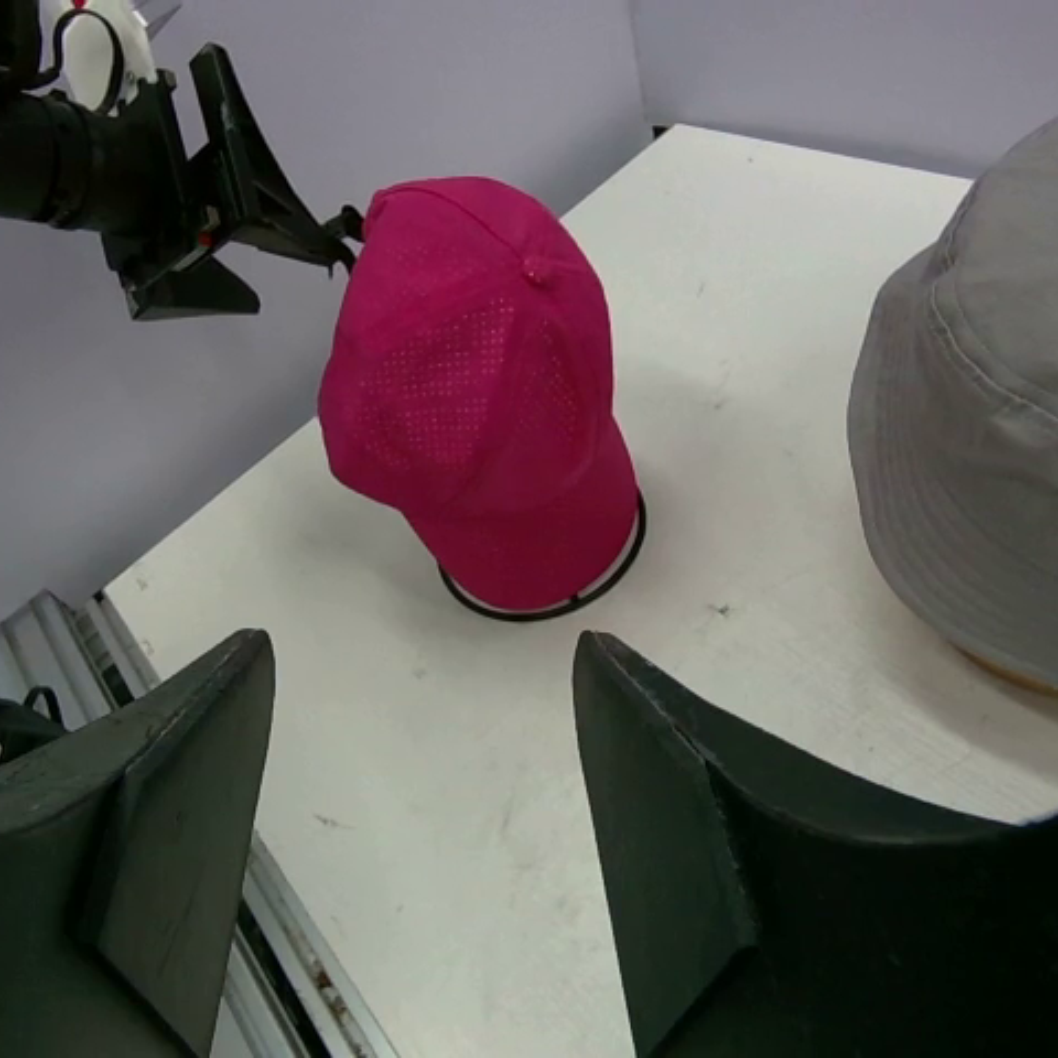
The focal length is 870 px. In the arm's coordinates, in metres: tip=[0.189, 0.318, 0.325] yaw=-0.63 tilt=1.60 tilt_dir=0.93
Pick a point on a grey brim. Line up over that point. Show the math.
Grey brim: at (1048, 629)
Spot straight below the gripper: (698, 1035)
Offset right in the picture ≈ 0.174 m
Offset up in the picture ≈ 0.112 m
Picture right, in the arm's axes = (cos(yaw), sin(yaw)) = (cos(-0.63), sin(-0.63)) = (0.808, -0.589)
Picture up, in the arm's axes = (-sin(yaw), cos(yaw)) = (0.589, 0.808)
Move = offset right * picture right + offset up * picture up = 0.174 * (0.808, -0.589) + 0.112 * (0.589, 0.808) = (0.207, -0.012) m
Goal = tip + move = (0.189, 0.318) + (0.207, -0.012) = (0.396, 0.306) m
Length of the move = sqrt(0.207^2 + (-0.012)^2) = 0.207 m
Lined up before moving (within 0.02 m)? 0.207 >= 0.02, so no
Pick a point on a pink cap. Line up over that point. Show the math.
Pink cap: at (468, 375)
Spot straight below the gripper: (698, 1035)
Offset right in the picture ≈ -0.028 m
Offset up in the picture ≈ 0.240 m
Picture right, in the arm's axes = (cos(yaw), sin(yaw)) = (cos(-0.63), sin(-0.63)) = (0.808, -0.589)
Picture up, in the arm's axes = (-sin(yaw), cos(yaw)) = (0.589, 0.808)
Move = offset right * picture right + offset up * picture up = -0.028 * (0.808, -0.589) + 0.240 * (0.589, 0.808) = (0.119, 0.210) m
Goal = tip + move = (0.189, 0.318) + (0.119, 0.210) = (0.308, 0.528) m
Length of the move = sqrt(0.119^2 + 0.210^2) = 0.241 m
Lined up before moving (within 0.02 m)? 0.241 >= 0.02, so no
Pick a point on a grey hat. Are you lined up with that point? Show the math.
Grey hat: at (992, 384)
Spot straight below the gripper: (698, 1035)
Offset right in the picture ≈ 0.162 m
Offset up in the picture ≈ 0.150 m
Picture right, in the arm's axes = (cos(yaw), sin(yaw)) = (cos(-0.63), sin(-0.63)) = (0.808, -0.589)
Picture up, in the arm's axes = (-sin(yaw), cos(yaw)) = (0.589, 0.808)
Move = offset right * picture right + offset up * picture up = 0.162 * (0.808, -0.589) + 0.150 * (0.589, 0.808) = (0.219, 0.026) m
Goal = tip + move = (0.189, 0.318) + (0.219, 0.026) = (0.408, 0.344) m
Length of the move = sqrt(0.219^2 + 0.026^2) = 0.221 m
Lined up (within 0.02 m)? 0.221 >= 0.02, so no
